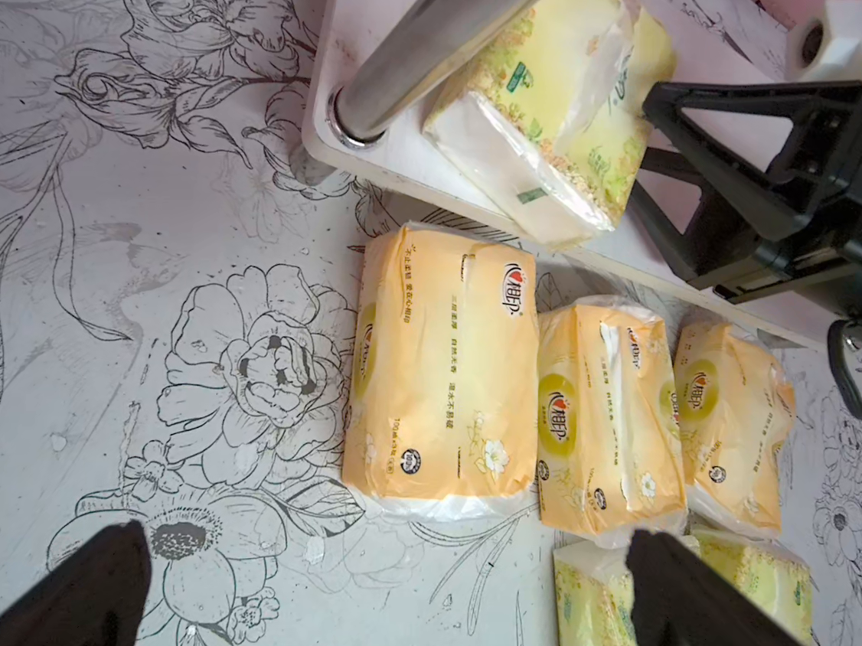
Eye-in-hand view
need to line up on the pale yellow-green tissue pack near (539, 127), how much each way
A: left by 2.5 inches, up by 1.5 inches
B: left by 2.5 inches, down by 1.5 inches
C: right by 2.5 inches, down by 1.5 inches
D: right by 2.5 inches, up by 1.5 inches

D

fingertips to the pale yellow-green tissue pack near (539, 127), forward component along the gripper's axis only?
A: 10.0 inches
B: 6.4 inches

B

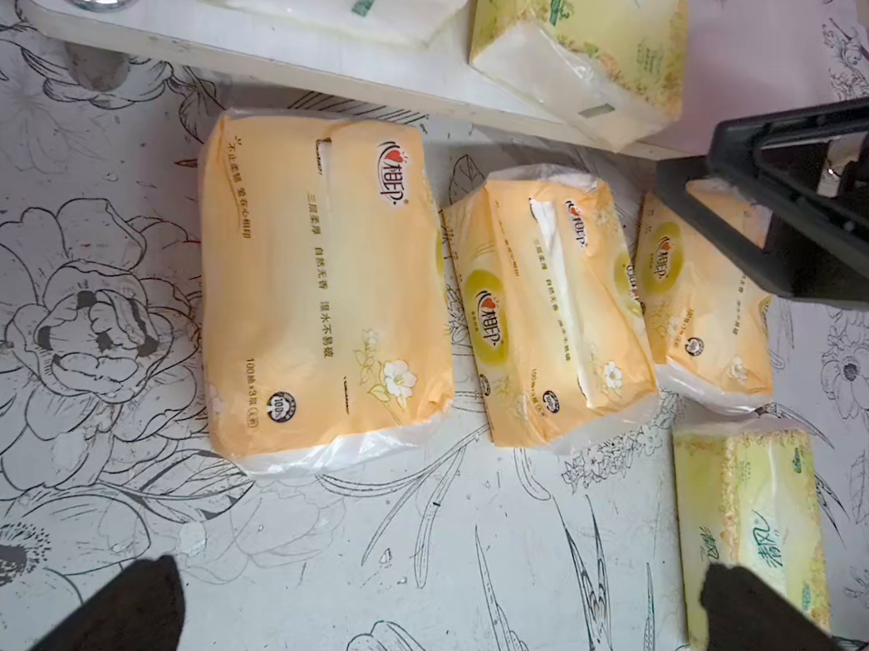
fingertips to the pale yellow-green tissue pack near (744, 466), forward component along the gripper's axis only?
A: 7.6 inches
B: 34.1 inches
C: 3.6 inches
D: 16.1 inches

A

